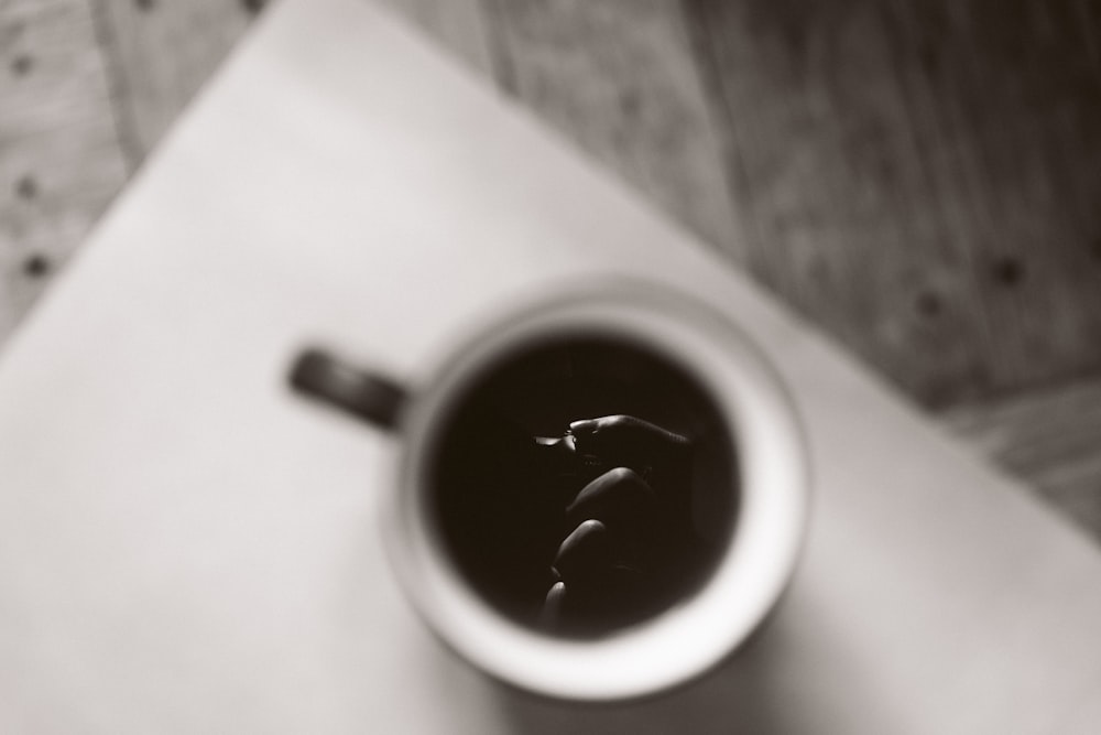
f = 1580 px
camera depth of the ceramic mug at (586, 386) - 35.5 cm.
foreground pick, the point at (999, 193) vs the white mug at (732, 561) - The white mug at (732, 561).
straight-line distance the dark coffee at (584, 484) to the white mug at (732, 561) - 3.7 cm.
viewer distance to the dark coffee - 35.7 cm.
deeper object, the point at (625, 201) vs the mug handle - The point at (625, 201).
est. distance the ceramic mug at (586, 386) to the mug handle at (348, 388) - 5.3 cm.
